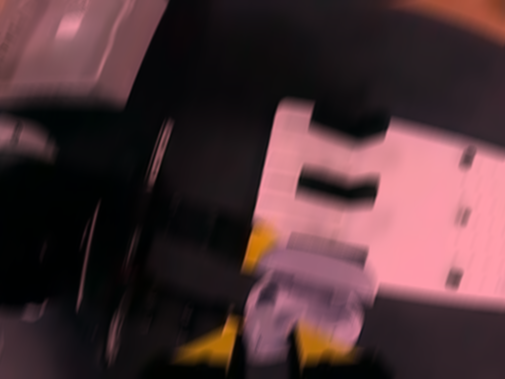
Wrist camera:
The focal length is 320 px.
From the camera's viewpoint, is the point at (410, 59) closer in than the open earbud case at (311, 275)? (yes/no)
No

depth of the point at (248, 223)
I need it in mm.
Roughly 134 mm

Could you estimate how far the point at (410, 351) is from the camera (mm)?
Roughly 245 mm

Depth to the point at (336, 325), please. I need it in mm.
Roughly 114 mm

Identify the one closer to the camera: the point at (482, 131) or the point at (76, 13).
The point at (482, 131)

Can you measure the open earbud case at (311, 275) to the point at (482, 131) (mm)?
Roughly 294 mm

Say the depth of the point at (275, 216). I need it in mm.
Roughly 283 mm

